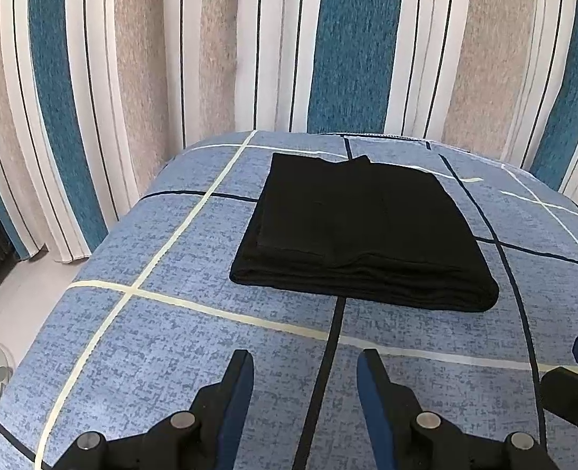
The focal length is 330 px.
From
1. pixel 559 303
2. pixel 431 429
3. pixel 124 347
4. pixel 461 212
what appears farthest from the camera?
pixel 461 212

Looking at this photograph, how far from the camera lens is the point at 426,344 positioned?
7.06 inches

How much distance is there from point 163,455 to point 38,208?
0.81 m

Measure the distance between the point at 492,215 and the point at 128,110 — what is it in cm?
60.2

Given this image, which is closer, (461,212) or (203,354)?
(203,354)

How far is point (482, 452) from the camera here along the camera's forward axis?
0.06 meters

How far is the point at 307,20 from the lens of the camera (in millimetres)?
489

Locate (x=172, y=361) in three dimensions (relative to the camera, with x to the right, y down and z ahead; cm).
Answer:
(-6.4, 6.7, 15.9)

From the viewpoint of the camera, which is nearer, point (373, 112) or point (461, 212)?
point (461, 212)

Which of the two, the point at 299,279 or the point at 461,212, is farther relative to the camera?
the point at 461,212

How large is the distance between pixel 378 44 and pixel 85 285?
52.3 centimetres

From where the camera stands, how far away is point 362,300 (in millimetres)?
210

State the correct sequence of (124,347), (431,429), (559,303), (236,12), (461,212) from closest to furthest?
1. (431,429)
2. (124,347)
3. (559,303)
4. (461,212)
5. (236,12)

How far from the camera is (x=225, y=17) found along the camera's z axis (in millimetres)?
459

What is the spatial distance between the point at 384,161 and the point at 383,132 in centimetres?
13.9

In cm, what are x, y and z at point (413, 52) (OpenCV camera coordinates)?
(20.4, -31.5, 46.2)

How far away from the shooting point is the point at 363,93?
1.683ft

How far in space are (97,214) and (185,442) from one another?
0.67m

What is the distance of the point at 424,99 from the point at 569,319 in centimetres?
44.5

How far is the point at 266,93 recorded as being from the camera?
1.804 ft

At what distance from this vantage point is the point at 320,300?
20.7 cm

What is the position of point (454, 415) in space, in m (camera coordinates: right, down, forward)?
(0.087, 0.094, 0.136)

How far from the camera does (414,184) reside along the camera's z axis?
1.120ft
